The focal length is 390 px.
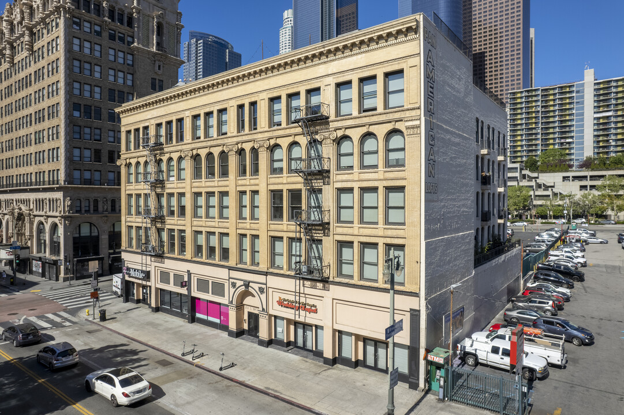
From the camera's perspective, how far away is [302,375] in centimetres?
2358

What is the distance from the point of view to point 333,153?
990 inches

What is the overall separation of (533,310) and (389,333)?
878 inches

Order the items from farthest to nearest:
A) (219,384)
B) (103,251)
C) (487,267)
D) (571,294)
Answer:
(103,251)
(571,294)
(487,267)
(219,384)

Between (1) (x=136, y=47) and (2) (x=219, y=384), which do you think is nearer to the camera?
(2) (x=219, y=384)

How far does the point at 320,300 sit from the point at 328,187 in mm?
7526

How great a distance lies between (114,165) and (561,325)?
61709 mm

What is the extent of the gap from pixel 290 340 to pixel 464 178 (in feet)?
57.3

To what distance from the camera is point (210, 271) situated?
32.9m

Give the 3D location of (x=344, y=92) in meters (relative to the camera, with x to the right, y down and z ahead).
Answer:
(2.13, -7.47, 25.12)

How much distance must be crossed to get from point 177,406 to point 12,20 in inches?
3043

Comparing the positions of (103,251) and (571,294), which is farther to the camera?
(103,251)

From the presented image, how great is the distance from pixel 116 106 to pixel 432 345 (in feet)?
195

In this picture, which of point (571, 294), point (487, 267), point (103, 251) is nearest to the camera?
point (487, 267)

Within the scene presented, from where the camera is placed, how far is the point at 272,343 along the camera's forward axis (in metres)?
28.9

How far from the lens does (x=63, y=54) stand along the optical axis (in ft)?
182

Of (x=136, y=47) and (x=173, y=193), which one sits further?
(x=136, y=47)

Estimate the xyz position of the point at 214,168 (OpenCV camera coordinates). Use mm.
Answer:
(-8306, -3318, 33000)

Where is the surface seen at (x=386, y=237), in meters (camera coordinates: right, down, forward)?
(4.45, 1.78, 23.19)

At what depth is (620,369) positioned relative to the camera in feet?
79.0

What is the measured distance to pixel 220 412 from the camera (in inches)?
762

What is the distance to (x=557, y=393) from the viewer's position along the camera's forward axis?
21.1m

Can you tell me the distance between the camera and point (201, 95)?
3328 centimetres
